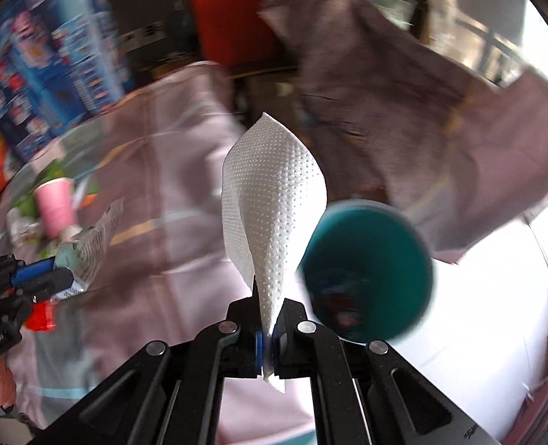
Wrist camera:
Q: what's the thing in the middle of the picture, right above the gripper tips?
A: a white textured paper towel
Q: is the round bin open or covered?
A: open at the top
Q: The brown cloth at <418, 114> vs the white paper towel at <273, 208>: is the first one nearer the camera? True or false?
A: False.
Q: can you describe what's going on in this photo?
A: a black gripper holds a piece of white textured paper over a cloth-covered surface, with a teal bin nearby and a blurry pile of colourful items and another gripper off to the left.
